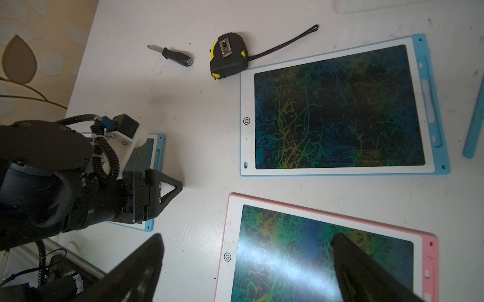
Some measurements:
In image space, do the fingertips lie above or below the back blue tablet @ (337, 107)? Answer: Below
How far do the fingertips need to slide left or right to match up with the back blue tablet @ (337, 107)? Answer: Right by 14.4 centimeters
